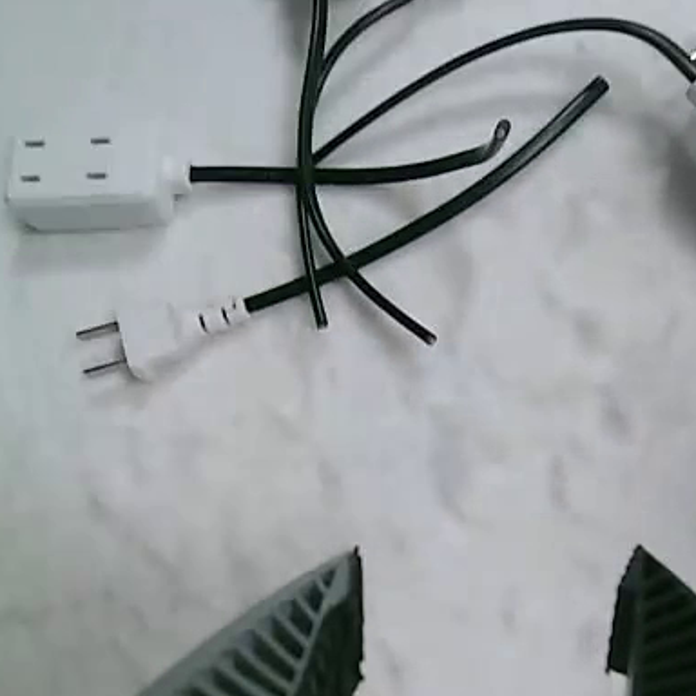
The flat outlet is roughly 29 mm across.
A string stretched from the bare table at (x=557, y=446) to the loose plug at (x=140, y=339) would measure 128 mm.
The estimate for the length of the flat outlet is 50 mm.
